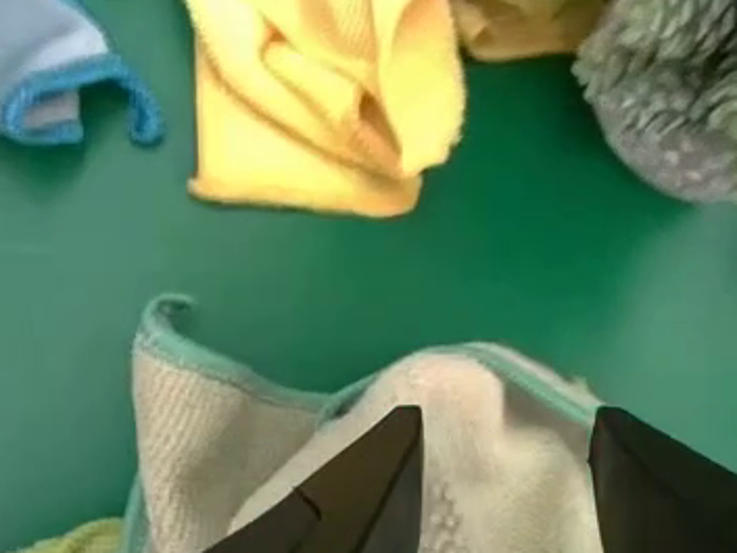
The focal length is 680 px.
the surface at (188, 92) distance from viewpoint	21 cm.
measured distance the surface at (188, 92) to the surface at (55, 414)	10 cm.
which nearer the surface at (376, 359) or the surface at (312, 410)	The surface at (312, 410).
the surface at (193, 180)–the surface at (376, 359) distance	7 cm.
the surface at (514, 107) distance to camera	24 cm.
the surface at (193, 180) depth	20 cm.
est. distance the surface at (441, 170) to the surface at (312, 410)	9 cm.
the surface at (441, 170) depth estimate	23 cm.
